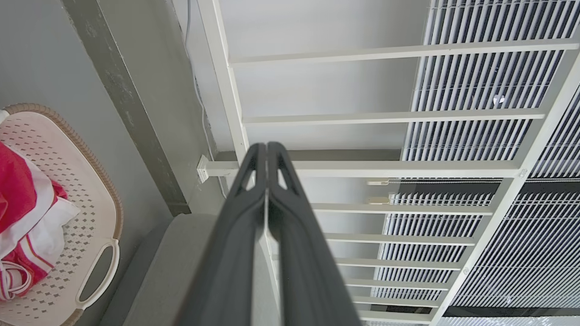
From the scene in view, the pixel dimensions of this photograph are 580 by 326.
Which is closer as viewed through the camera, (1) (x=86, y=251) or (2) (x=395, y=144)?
(1) (x=86, y=251)

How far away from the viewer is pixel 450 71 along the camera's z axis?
0.790 metres

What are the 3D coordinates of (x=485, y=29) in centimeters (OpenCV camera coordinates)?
(46.4, -31.8, 72.1)

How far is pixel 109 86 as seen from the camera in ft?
2.054

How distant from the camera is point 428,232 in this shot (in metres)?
1.201

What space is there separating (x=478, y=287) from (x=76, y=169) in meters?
1.668

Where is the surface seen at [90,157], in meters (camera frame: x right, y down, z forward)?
(-0.300, -0.007, 0.416)

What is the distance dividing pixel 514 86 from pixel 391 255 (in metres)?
0.791

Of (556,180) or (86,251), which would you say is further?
(556,180)

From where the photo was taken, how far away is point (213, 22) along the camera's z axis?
651 mm

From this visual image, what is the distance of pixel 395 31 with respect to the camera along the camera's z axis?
0.912m

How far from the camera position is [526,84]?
0.799m

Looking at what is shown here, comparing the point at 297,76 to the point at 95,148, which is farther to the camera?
the point at 297,76

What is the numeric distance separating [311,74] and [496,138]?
593 mm

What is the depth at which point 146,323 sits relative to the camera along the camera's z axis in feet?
1.854

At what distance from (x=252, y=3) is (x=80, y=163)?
693 mm

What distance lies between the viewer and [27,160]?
1.312ft
